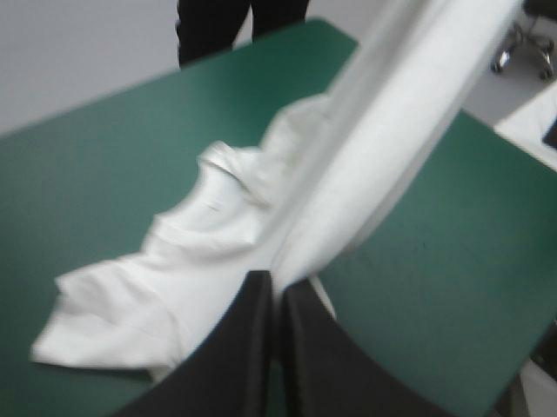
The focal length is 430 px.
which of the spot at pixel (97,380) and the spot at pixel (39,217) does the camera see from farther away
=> spot at pixel (39,217)
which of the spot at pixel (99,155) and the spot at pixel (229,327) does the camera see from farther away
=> spot at pixel (99,155)
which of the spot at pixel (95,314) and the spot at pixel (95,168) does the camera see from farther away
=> spot at pixel (95,168)
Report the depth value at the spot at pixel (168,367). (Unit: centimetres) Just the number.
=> 45.8
